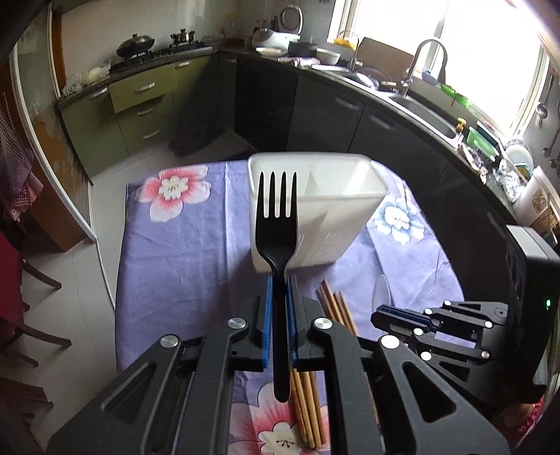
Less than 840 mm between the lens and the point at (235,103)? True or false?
False

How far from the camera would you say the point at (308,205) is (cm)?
Around 19.1 cm

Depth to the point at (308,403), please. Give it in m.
Around 0.203 m

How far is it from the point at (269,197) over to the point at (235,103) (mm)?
Around 1655 mm

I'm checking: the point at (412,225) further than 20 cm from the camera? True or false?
True

